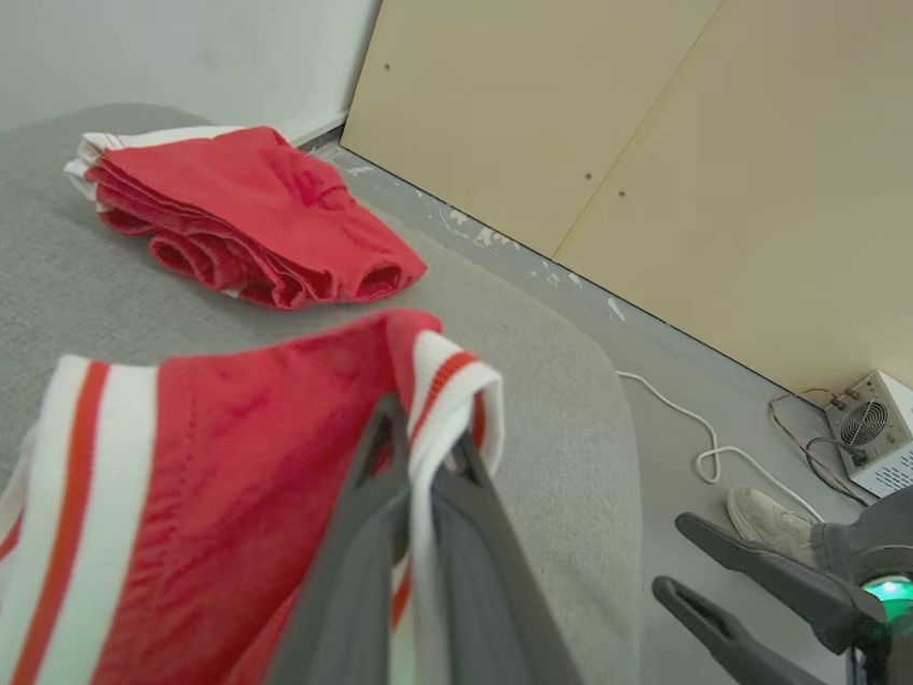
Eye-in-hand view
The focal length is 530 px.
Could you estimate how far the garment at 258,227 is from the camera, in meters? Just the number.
0.256
